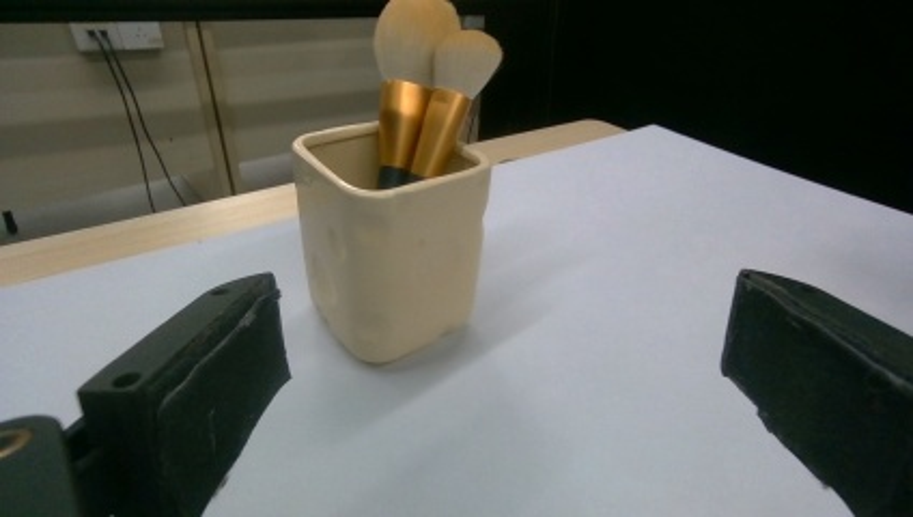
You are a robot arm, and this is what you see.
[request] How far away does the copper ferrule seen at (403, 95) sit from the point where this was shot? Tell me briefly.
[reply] Its depth is about 24.8 centimeters.
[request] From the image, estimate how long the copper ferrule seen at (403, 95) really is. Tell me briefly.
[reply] It measures roughly 4.4 centimeters.
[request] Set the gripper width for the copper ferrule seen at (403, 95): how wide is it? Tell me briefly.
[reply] About 2.2 centimeters, judging by the image.
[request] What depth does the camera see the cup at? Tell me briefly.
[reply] 20.9 centimeters or so.
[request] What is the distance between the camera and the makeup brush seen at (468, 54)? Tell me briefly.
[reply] The depth is 23.3 centimeters.
